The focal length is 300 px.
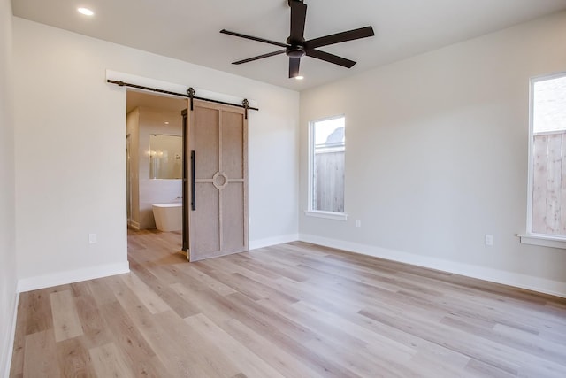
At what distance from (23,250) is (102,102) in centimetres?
181

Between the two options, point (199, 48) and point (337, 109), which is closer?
point (199, 48)

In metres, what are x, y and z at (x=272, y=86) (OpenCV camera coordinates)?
(-0.18, -1.81, 5.25)

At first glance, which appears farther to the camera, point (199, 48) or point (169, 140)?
point (169, 140)

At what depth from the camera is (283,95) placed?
5449 millimetres

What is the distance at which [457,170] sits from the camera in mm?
3668

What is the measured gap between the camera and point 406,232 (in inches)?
165

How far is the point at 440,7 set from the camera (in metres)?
2.85

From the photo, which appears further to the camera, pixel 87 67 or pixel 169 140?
pixel 169 140

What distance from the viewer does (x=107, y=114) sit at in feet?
11.7

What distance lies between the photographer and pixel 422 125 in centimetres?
399

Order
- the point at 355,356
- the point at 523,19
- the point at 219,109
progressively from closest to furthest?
the point at 355,356, the point at 523,19, the point at 219,109

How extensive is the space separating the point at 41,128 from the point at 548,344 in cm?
490

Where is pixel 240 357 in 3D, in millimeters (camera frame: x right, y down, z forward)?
(-274, 1094, 1935)

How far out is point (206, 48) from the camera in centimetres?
378

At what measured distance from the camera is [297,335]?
7.29 feet

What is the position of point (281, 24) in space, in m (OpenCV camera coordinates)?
(-0.01, -1.76, 3.17)

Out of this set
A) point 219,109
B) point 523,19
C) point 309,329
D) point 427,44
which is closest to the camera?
point 309,329

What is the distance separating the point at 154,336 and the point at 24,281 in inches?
76.9

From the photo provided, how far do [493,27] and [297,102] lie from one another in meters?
3.17

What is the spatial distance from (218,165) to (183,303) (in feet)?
7.50

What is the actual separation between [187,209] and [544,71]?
4723 millimetres

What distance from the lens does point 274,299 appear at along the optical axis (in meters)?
2.88
